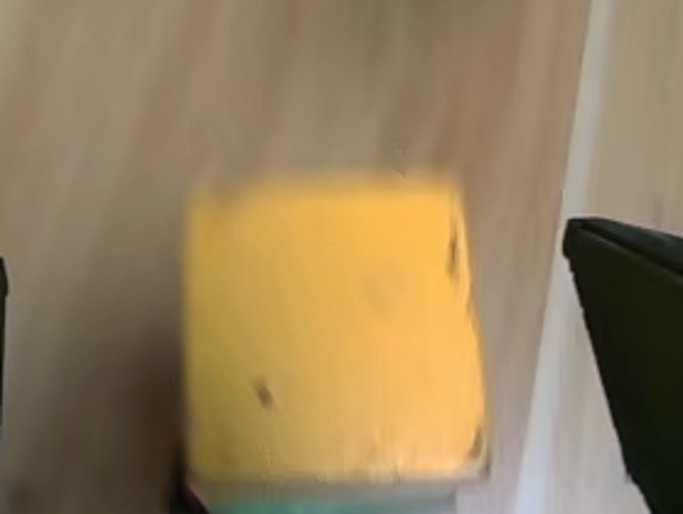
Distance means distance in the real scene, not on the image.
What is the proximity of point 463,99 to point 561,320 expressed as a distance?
2.59 inches

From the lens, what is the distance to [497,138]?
27.5cm

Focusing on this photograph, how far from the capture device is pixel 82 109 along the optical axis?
0.861 feet

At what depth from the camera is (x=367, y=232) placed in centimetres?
14.8

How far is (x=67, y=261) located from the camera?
0.25 metres

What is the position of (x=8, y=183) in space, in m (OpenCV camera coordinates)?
(-0.089, -0.020, 0.252)

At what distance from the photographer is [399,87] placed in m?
0.28

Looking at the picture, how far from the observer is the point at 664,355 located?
4.17 inches

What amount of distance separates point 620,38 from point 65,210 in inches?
6.44

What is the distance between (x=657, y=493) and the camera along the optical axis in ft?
0.35

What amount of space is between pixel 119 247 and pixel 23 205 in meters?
0.03

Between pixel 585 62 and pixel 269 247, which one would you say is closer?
pixel 269 247

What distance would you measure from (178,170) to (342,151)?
45 mm

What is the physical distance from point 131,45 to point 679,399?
0.674 feet

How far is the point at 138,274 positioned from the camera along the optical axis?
0.25m

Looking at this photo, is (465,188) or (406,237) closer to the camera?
(406,237)

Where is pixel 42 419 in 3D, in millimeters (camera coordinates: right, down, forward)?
(-73, 40, 232)

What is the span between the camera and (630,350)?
0.372 feet

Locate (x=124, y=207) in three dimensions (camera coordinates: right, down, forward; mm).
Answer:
(-58, -13, 255)

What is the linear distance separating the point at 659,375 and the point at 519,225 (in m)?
0.16
